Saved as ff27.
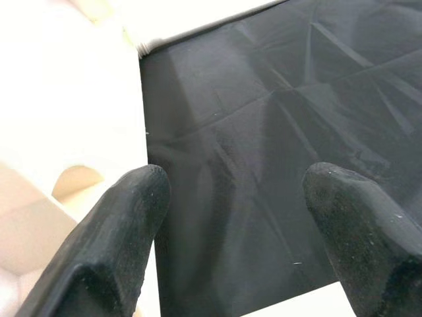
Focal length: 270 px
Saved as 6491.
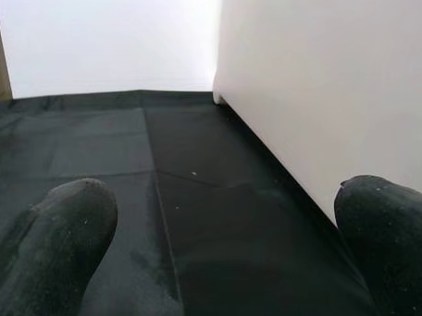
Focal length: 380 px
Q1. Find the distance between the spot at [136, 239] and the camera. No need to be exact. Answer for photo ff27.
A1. Roughly 7 centimeters

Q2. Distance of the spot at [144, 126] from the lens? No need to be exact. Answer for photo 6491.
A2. Roughly 45 centimeters

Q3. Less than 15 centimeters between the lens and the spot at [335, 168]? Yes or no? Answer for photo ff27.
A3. Yes

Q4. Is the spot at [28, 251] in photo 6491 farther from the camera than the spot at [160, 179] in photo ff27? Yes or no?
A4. No

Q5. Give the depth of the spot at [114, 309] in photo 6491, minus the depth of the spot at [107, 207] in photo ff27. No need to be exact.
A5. 11 centimeters

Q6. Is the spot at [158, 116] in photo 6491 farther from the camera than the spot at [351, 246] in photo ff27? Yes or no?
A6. Yes

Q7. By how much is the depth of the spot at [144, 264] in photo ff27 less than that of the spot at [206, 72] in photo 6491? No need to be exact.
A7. 50 centimeters

